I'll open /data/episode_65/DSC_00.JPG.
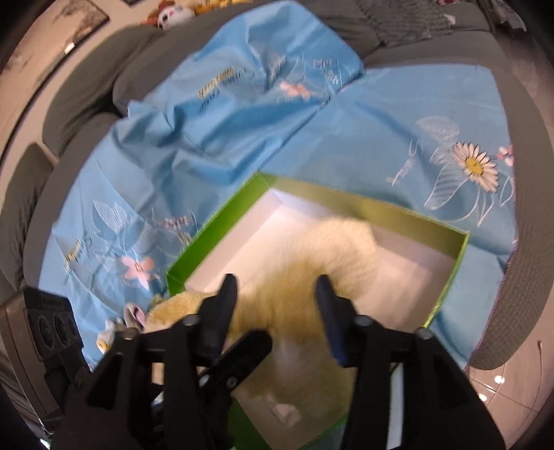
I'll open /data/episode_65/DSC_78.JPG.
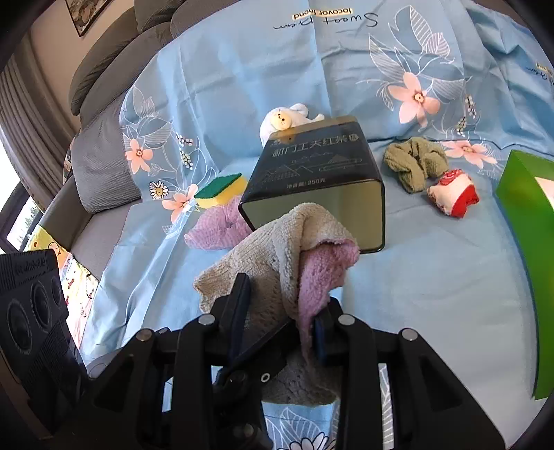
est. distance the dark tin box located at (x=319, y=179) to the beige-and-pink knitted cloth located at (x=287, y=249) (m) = 0.074
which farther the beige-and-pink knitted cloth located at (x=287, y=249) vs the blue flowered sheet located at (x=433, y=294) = blue flowered sheet
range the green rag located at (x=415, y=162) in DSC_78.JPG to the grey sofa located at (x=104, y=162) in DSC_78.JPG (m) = 0.759
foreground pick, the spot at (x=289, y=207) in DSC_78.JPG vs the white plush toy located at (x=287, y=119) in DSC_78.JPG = spot at (x=289, y=207) in DSC_78.JPG
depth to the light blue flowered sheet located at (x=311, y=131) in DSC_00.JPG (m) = 0.412
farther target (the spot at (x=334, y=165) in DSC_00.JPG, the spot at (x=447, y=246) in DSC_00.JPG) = spot at (x=334, y=165) in DSC_00.JPG
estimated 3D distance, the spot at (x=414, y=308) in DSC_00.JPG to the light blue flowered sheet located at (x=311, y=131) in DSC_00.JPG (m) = 0.382
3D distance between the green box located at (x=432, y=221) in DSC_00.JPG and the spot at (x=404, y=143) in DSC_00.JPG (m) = 0.171
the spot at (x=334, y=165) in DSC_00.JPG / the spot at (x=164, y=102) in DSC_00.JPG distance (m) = 0.388
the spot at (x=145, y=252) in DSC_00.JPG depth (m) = 0.361
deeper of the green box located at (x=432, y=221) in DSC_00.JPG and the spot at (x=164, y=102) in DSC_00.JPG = spot at (x=164, y=102) in DSC_00.JPG
